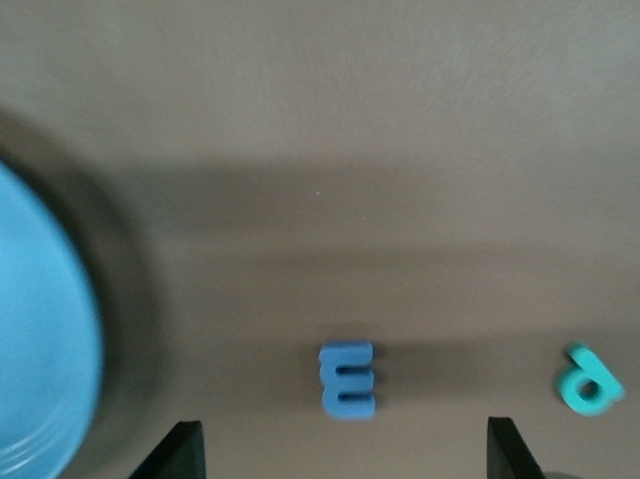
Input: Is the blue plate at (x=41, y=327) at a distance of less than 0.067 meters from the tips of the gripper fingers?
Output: No.
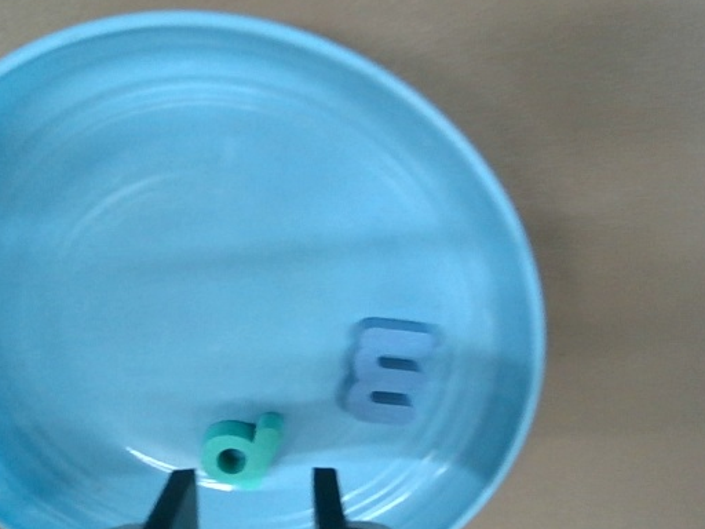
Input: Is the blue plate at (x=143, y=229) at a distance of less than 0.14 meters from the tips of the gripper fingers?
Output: Yes.
